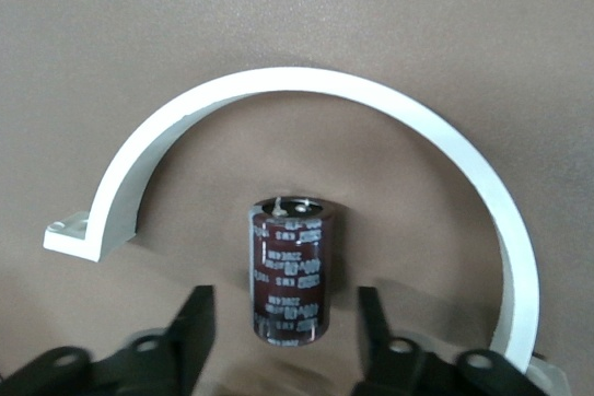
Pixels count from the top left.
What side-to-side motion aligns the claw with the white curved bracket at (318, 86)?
Close to 0.013 m right.
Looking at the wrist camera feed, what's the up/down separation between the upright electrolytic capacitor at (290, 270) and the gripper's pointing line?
About 0.028 m up.
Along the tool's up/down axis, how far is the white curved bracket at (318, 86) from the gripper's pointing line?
Offset is 0.088 m up.
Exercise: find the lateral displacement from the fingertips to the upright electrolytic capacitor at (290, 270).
Probably 0.004 m right.
